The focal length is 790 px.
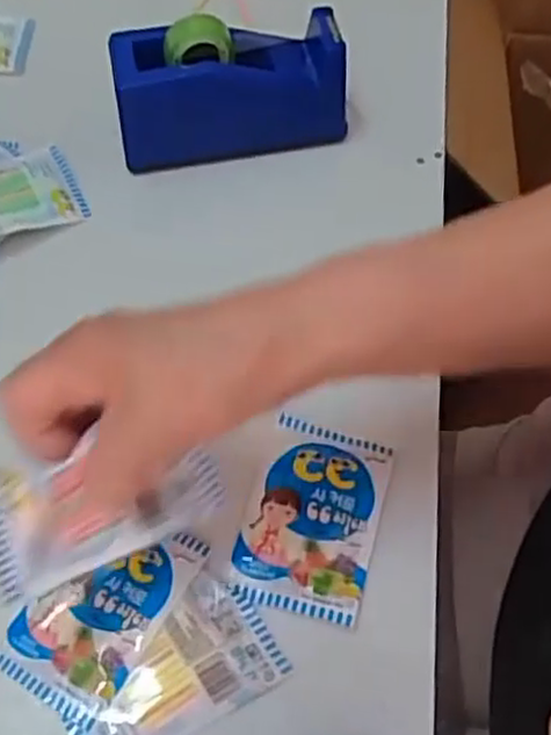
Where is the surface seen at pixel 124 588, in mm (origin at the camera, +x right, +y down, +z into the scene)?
(-74, 109, 373)

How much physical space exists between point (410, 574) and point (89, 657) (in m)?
0.177

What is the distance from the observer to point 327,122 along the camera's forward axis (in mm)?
549

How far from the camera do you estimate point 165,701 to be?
1.136ft

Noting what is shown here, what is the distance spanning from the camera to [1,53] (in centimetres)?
59.8

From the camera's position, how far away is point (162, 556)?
15.08 inches

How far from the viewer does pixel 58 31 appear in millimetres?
641

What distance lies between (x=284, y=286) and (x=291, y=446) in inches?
5.34

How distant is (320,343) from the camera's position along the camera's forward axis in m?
0.315

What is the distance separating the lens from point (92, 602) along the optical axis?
36.9 cm

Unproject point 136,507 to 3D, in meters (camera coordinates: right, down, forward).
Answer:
(-0.061, 0.062, 0.336)

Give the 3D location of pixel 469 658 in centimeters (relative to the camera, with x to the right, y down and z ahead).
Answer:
(12.0, 18.5, 50.2)

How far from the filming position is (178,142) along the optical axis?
529mm

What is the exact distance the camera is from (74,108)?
2.026 ft
